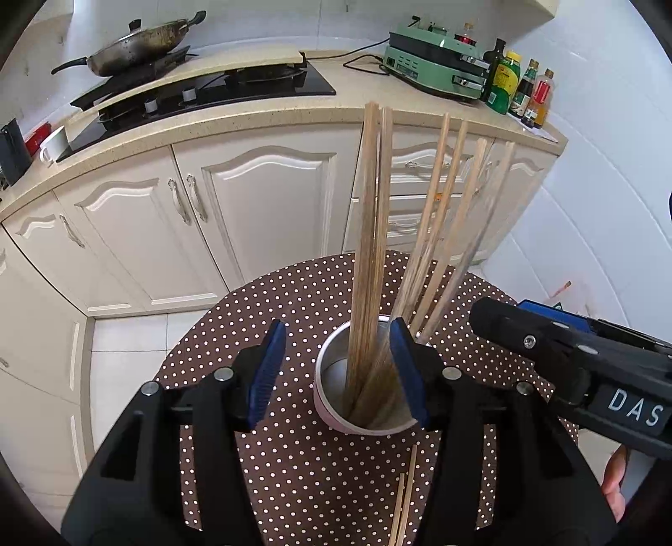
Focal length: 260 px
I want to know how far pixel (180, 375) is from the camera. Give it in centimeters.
21.6

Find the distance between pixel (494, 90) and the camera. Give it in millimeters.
602

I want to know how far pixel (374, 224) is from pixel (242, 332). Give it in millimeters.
196

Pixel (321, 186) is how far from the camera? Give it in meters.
0.598

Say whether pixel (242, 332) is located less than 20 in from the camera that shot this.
yes

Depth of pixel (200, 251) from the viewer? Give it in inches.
26.3

